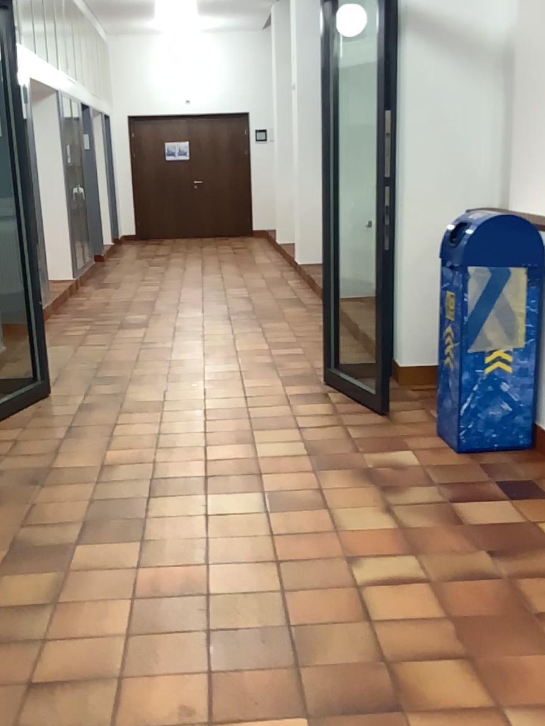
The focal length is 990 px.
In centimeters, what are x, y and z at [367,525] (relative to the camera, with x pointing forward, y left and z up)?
(375, -36, -62)

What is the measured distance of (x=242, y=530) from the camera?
3.72m

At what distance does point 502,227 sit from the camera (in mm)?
4492

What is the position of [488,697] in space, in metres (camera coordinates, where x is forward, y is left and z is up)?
(2.53, -0.56, -0.87)

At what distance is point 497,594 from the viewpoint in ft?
10.2

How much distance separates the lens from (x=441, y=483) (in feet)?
13.8

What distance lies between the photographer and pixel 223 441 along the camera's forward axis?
15.8 feet

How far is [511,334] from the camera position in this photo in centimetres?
450

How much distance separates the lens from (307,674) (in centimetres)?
266

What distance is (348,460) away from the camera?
4.53 meters

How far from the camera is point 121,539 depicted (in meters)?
3.66

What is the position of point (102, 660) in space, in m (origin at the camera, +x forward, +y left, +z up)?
(2.77, 0.49, -0.85)
